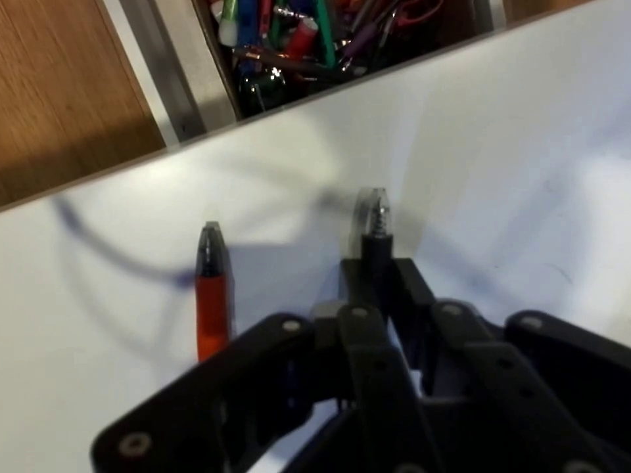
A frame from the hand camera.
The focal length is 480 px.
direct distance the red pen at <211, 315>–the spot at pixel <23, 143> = 82cm
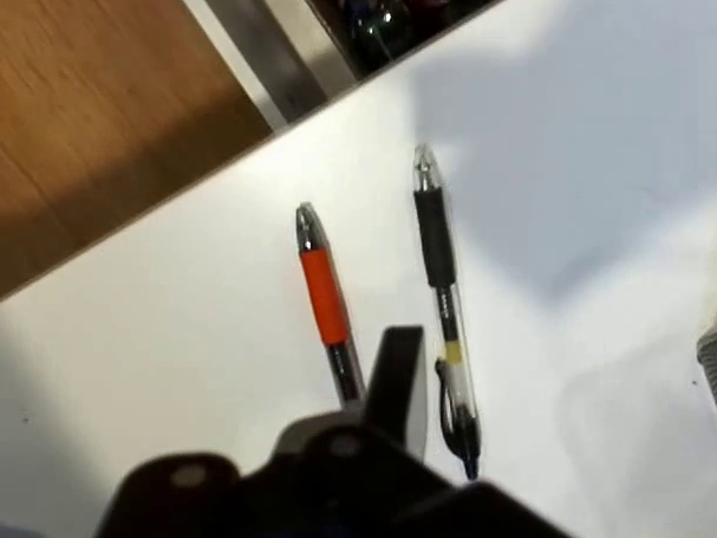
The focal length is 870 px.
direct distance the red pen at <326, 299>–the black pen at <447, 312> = 5cm
